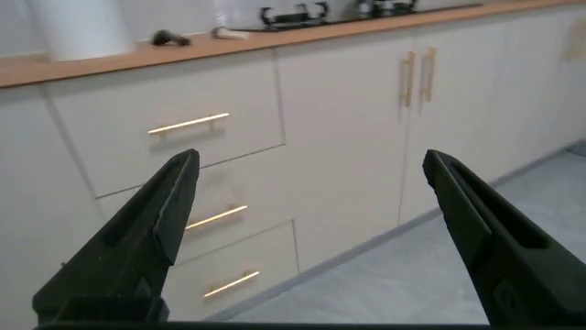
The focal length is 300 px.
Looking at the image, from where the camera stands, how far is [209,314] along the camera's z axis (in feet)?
2.777

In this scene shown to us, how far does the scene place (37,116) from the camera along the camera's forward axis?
18.00 inches

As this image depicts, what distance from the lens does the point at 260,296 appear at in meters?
0.910
